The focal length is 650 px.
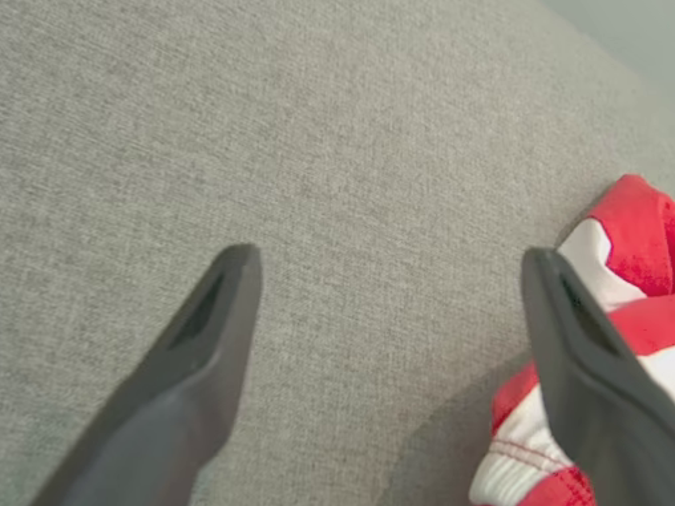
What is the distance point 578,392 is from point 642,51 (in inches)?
34.35

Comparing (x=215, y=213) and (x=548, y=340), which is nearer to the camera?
(x=548, y=340)

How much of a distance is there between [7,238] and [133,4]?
95 millimetres

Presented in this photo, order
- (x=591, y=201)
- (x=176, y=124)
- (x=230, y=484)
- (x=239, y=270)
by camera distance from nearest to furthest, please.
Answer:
(x=239, y=270) < (x=230, y=484) < (x=176, y=124) < (x=591, y=201)

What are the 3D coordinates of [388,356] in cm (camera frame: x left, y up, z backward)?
(-1.7, -3.4, -21.7)

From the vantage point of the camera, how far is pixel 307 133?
0.236 m

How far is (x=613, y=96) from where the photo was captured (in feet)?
1.395

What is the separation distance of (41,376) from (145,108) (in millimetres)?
87

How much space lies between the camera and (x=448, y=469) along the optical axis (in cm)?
21.5

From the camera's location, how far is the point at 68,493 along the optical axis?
0.066 metres

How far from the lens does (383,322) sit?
0.221 metres

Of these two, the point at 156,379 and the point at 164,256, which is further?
the point at 164,256

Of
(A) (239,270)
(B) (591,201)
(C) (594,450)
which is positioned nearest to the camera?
(C) (594,450)

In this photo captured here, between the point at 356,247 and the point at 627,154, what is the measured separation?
243mm

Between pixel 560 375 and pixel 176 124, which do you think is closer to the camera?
pixel 560 375

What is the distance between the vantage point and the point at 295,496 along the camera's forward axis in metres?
0.184

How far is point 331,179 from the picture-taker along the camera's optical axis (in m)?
0.233

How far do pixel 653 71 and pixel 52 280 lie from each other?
0.880m

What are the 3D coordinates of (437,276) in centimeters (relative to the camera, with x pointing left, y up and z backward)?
(-3.8, -0.9, -24.4)

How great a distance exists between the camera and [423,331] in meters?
0.229

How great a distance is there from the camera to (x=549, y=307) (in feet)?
0.298

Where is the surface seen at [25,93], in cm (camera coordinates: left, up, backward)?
(8.7, 4.5, -18.2)

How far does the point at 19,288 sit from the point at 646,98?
450mm
